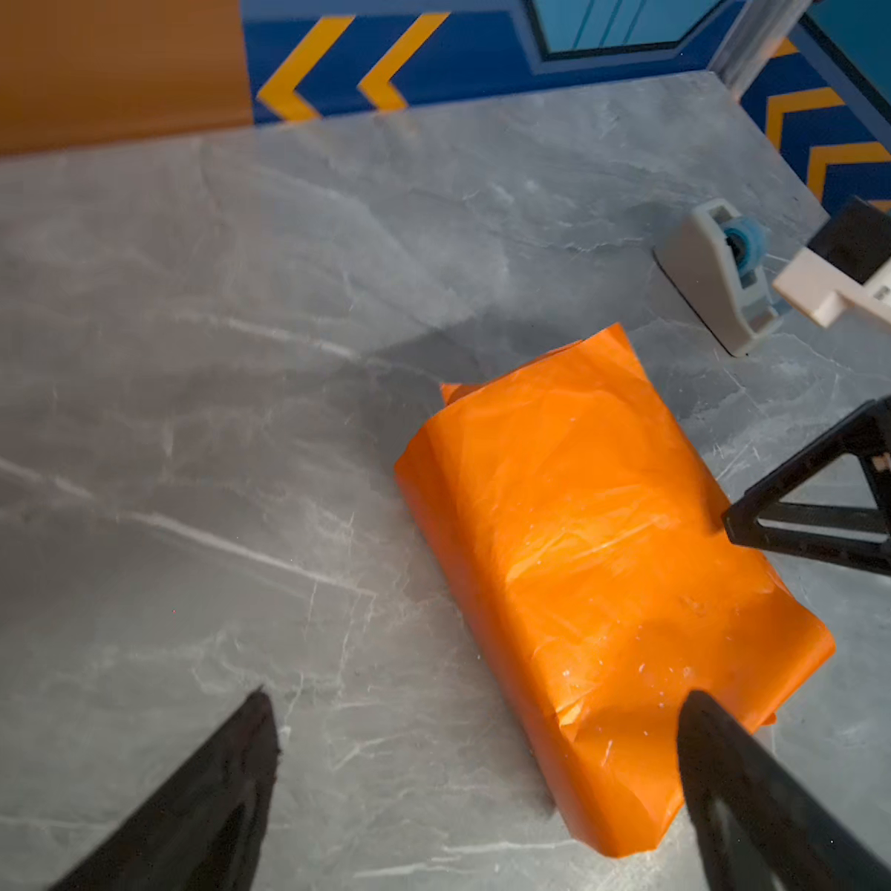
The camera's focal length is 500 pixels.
From one end to the other, the small white tape dispenser is roughly 4.4 inches.
Measured from the camera, the small white tape dispenser is 15.8 inches away.
